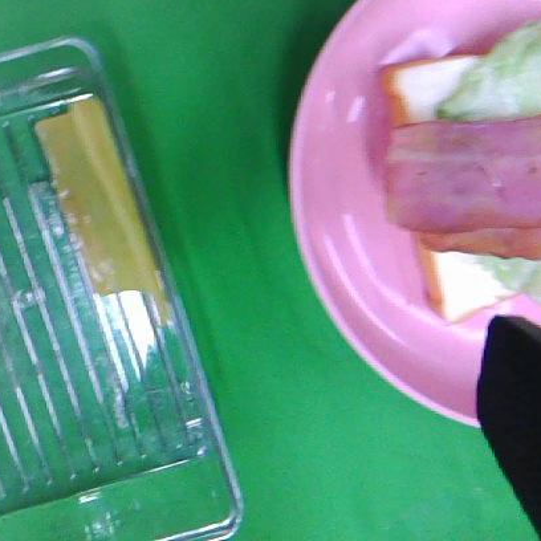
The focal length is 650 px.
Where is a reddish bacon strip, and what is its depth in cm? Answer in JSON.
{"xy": [539, 170], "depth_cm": 26.2}
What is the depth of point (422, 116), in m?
0.27
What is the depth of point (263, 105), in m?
0.29
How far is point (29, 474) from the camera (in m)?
0.30
